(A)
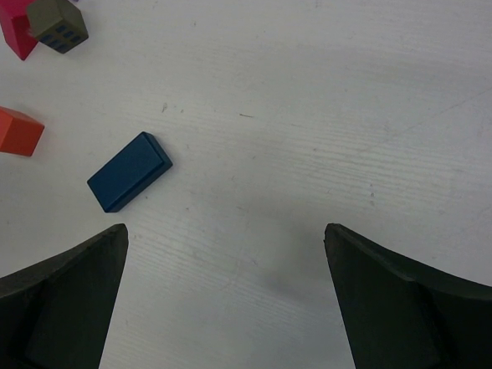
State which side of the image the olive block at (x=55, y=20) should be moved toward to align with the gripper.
right
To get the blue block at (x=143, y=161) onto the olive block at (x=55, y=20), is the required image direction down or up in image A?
up
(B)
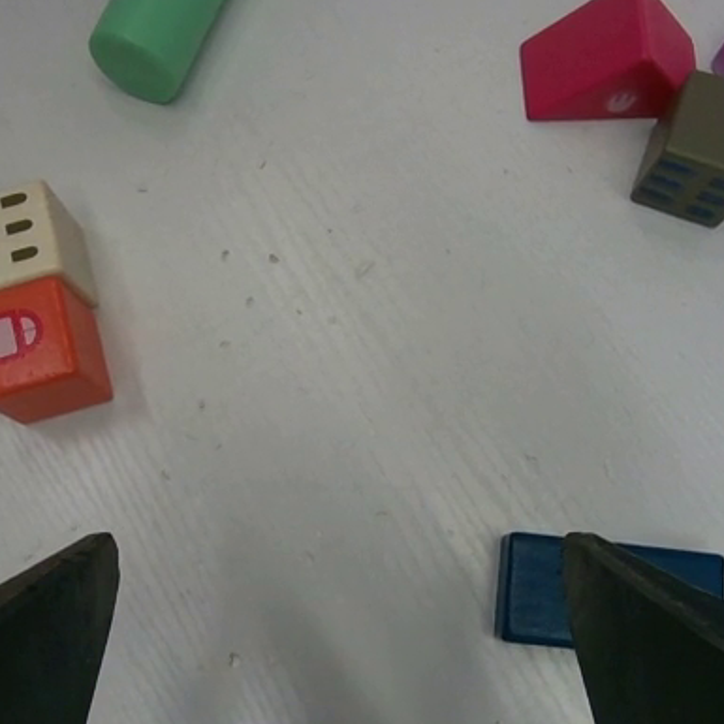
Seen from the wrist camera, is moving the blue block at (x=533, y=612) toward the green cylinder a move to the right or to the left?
left
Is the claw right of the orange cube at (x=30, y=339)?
Yes.
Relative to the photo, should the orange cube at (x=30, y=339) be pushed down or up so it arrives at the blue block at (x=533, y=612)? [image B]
down
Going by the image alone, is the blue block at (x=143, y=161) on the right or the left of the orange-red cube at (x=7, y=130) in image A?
right
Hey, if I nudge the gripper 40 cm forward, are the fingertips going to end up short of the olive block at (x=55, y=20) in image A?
No.
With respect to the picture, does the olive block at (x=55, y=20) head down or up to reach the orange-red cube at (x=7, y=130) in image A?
down
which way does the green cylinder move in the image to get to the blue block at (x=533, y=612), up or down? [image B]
down
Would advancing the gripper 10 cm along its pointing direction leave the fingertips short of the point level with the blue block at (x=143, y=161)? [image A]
No.
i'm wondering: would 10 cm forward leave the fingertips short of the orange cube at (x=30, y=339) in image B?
No.
